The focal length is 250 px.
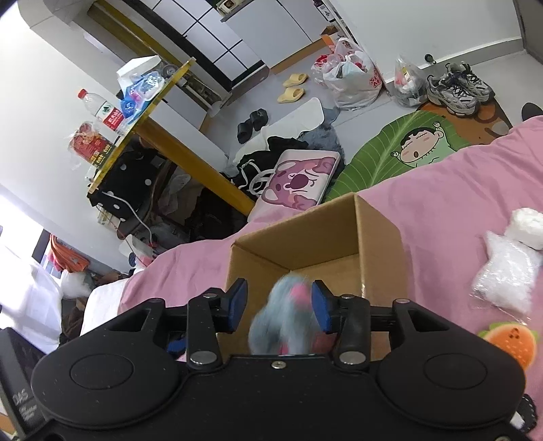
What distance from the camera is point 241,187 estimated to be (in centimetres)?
114.0

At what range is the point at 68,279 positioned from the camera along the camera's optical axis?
5.302 feet

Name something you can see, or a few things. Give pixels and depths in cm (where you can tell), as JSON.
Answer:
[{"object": "orange burger-shaped plush", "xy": [509, 343]}, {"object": "leaf rug", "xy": [390, 153], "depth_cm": 86.6}, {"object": "pink bedspread", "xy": [458, 190], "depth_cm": 22.0}, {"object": "open cardboard box", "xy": [380, 237], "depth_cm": 18.2}]

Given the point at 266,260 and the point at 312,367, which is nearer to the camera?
the point at 312,367

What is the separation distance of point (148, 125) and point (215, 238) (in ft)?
1.906

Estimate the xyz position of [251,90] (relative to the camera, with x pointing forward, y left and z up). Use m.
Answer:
(2.220, 0.271, 1.312)

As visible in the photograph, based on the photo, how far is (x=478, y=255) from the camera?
18.2 centimetres

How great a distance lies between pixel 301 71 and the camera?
1745mm

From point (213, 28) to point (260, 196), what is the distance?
225.3cm

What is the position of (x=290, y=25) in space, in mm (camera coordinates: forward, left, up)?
(1635, -94, 1661)

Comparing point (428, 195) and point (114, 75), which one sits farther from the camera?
point (114, 75)

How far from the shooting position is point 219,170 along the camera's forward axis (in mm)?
1619

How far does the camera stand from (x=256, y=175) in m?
1.132

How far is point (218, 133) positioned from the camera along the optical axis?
6.999ft

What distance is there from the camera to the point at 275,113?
161.7 cm

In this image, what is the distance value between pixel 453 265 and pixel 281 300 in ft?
0.546

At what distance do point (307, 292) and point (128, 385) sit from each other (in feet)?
0.578

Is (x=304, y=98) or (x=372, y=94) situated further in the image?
(x=304, y=98)
